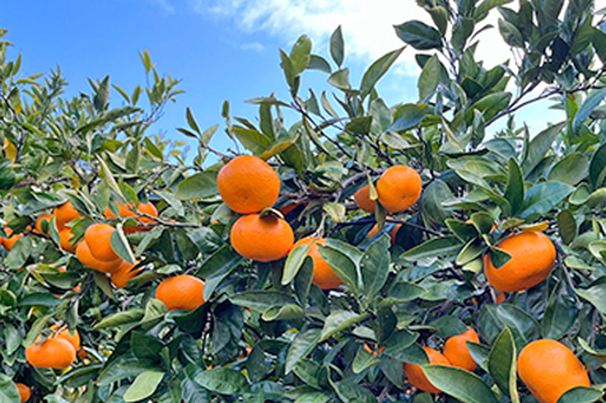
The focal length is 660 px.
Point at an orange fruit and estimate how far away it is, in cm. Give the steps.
Location: (521, 262)
Endpoints: (489, 282), (553, 243)
Size in pixels = √((553 − 489)² + (282 − 243)²) = 75 px
Actual size ≈ 6.5 cm
Distance from the camera = focal length × actual size ÷ size in pixels = 660 × 6.5 ÷ 75 = 57.2 cm
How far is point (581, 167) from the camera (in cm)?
64.2
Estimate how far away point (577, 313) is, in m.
0.58
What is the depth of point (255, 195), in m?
0.61
